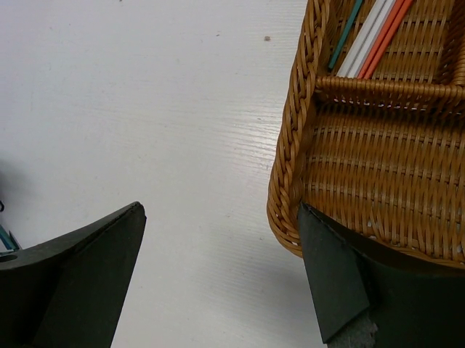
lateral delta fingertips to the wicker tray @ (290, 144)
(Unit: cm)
Right: 4.8 centimeters
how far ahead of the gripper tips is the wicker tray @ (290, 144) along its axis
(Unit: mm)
69 millimeters
